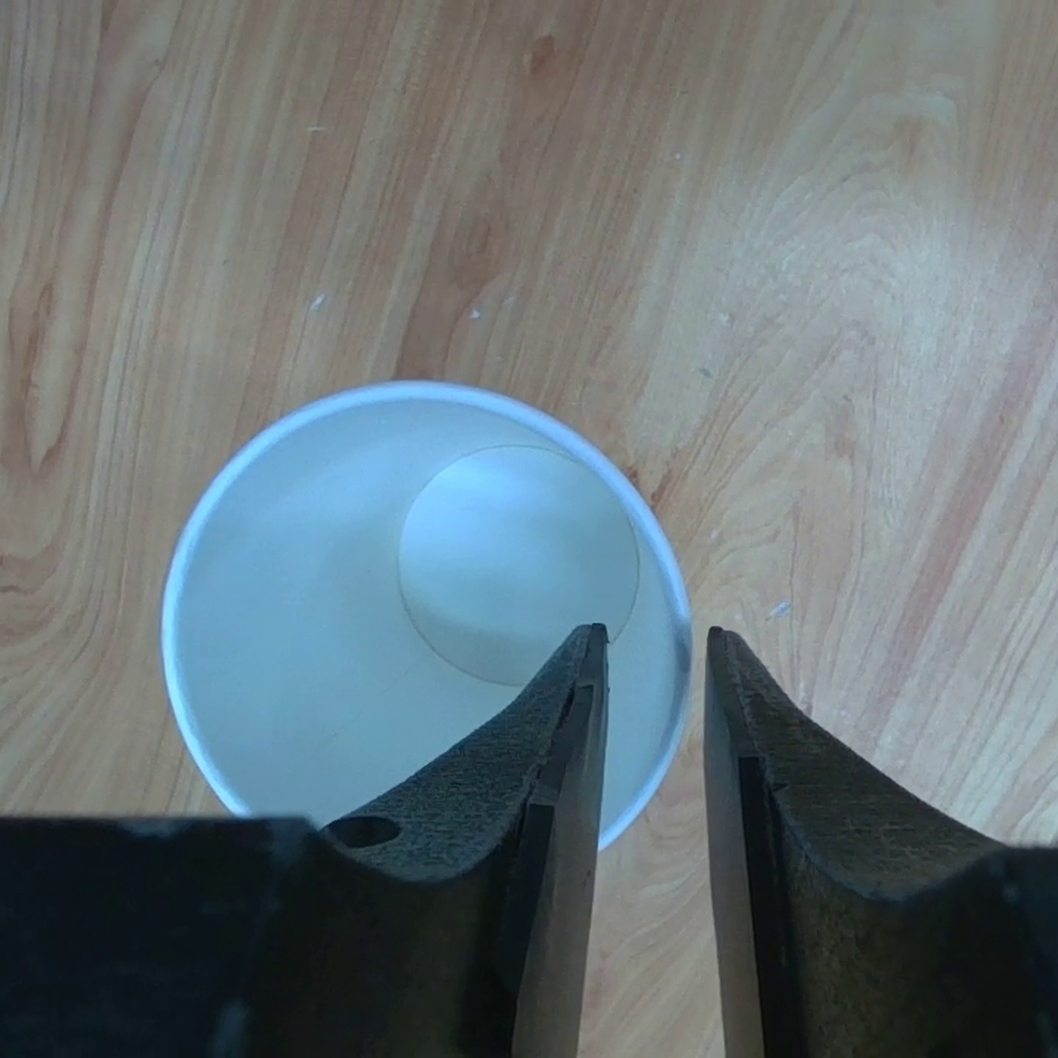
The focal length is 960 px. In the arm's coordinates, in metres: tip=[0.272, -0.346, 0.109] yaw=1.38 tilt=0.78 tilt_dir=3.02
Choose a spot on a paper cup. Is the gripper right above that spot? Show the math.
Paper cup: pixel (415, 531)
Where the gripper would land: (683, 574)
Gap right in the image ≈ -0.066 m
Gap up in the image ≈ 0.012 m
Image right, in the arm's axes = (cos(yaw), sin(yaw)) = (cos(1.38), sin(1.38)) = (0.190, 0.982)
Image up, in the arm's axes = (-sin(yaw), cos(yaw)) = (-0.982, 0.190)
Move = gap right · image right + gap up · image up = -0.066 · (0.190, 0.982) + 0.012 · (-0.982, 0.190) = (-0.024, -0.063) m
Target = tip + move = (0.272, -0.346) + (-0.024, -0.063) = (0.248, -0.409) m
Length of the move = √((-0.024)² + (-0.063)²) = 0.067 m
Lined up (within 0.02 m)? 0.067 ≥ 0.02, so no
